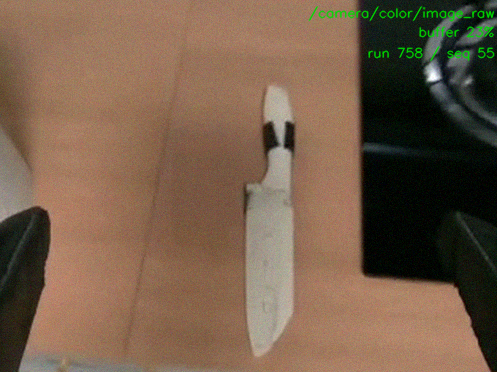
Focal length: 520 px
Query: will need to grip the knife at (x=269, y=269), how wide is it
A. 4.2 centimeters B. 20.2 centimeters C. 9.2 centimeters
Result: A.
